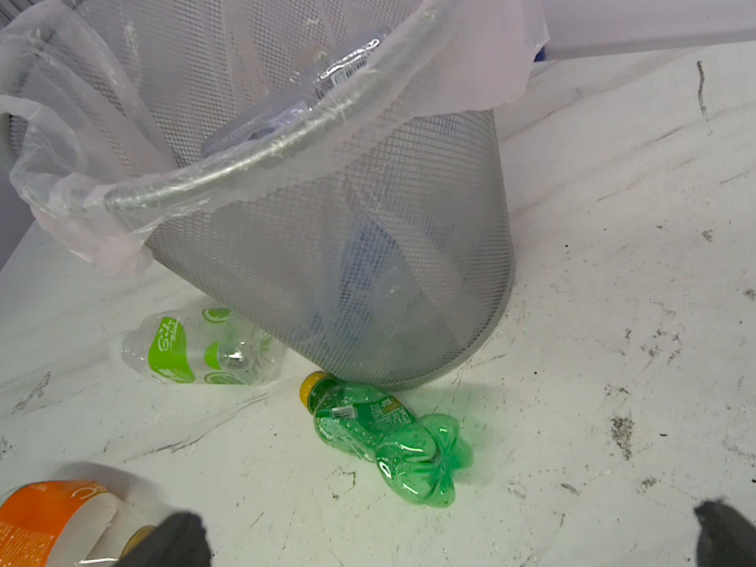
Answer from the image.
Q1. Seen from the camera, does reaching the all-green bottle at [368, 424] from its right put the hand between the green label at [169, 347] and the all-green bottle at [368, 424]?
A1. No.

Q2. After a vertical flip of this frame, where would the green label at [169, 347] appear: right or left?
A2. Left.

